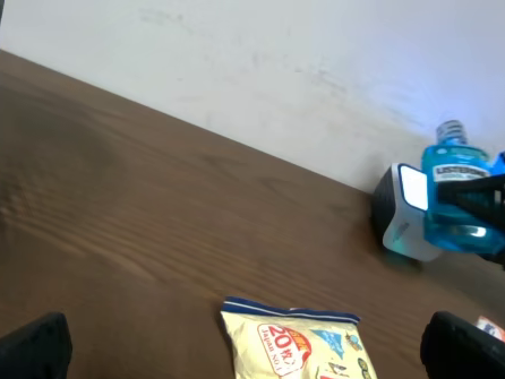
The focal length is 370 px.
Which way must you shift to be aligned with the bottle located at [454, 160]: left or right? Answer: I'd say right.
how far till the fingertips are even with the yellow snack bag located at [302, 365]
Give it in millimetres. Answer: About 107 mm, forward only.
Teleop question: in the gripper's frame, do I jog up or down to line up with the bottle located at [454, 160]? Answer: It's down in the gripper's frame.
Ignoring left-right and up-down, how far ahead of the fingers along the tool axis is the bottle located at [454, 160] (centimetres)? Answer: It's 31.6 cm.
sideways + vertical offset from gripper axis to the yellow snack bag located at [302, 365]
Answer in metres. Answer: It's 0.043 m right and 0.139 m down.
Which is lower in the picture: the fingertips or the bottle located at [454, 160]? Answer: In the picture, the fingertips appear lower than the bottle located at [454, 160].
